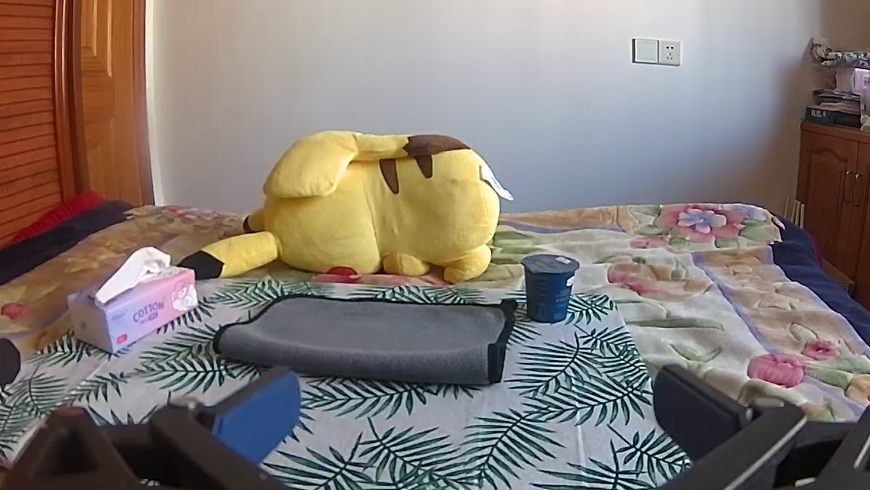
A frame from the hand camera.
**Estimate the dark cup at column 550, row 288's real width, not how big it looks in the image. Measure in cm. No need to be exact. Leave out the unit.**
5

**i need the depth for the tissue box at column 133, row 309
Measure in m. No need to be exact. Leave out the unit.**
0.51

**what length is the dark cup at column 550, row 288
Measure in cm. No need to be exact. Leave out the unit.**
8

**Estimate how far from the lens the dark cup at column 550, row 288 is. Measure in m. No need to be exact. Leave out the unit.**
0.61

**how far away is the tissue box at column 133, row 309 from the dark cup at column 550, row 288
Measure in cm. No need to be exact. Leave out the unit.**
48

